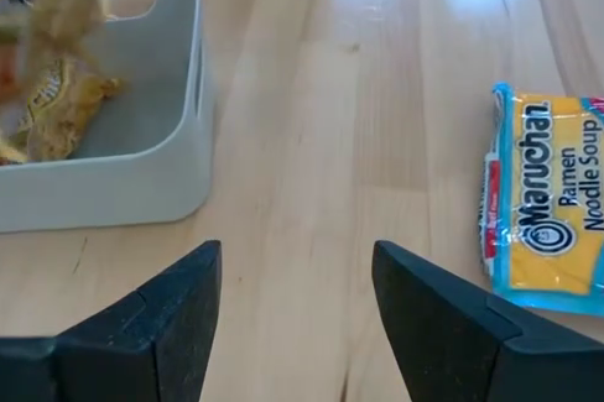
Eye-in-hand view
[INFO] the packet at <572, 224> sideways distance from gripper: 14.8 cm to the right
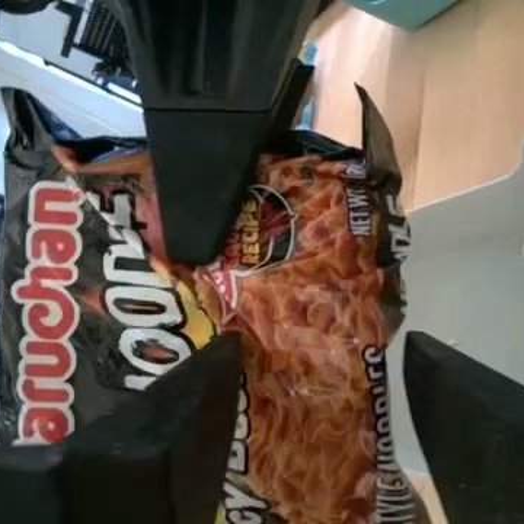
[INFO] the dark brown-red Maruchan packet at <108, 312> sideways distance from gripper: 4.9 cm to the left
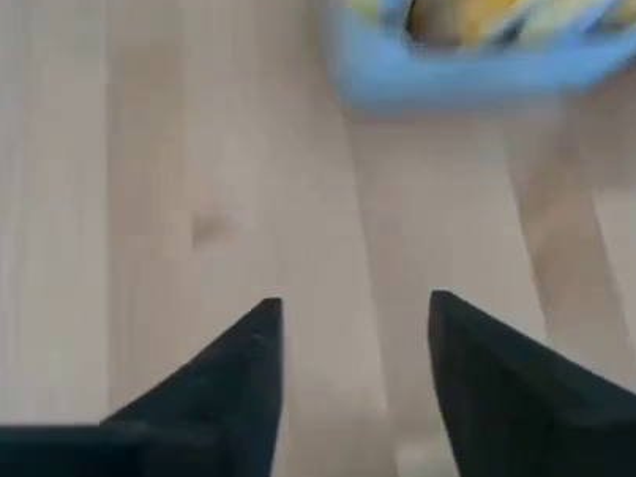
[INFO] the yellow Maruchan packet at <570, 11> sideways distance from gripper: 12.0 cm to the right
